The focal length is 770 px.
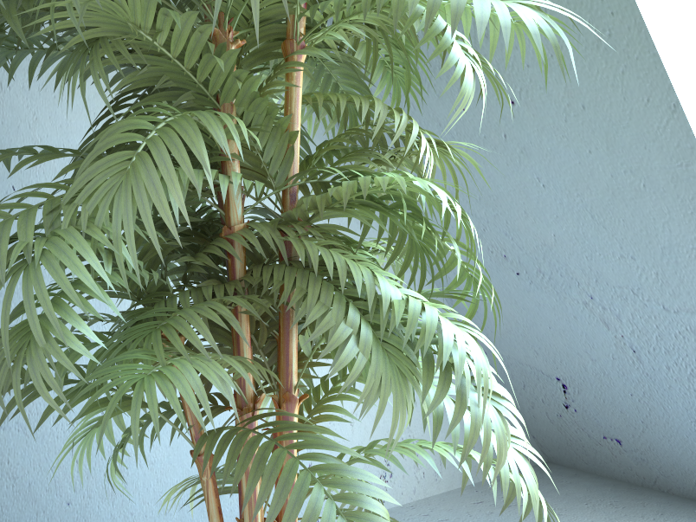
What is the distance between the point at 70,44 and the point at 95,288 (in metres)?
0.31

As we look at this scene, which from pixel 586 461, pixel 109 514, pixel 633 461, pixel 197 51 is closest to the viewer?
pixel 197 51

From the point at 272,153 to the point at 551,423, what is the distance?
6.96 ft

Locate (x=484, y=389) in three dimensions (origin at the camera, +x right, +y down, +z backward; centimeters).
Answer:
(15, 14, -84)

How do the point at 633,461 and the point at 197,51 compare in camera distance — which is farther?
the point at 633,461

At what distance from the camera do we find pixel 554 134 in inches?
74.9

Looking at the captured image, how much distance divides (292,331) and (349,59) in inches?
17.7

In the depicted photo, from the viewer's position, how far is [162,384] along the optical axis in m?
0.78

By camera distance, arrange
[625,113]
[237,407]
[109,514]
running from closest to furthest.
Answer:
[237,407], [625,113], [109,514]

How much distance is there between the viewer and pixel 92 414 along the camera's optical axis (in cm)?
124

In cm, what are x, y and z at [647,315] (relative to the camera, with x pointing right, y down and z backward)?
(81, 15, -213)

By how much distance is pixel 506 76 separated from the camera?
1874 millimetres

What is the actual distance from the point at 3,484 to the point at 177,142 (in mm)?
1436

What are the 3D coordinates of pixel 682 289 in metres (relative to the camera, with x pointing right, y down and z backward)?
(0.84, 0.07, -1.97)

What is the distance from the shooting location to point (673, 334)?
6.91 feet

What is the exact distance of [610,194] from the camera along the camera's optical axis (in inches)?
75.4

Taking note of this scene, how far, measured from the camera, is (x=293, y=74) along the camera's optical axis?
1.06 m

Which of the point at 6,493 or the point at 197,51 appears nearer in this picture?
the point at 197,51

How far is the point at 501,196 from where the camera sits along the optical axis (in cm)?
218

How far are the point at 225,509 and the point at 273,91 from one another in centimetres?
156

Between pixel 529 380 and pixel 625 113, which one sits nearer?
pixel 625 113

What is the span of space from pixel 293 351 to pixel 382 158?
0.33 m

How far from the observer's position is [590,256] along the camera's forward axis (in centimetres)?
211
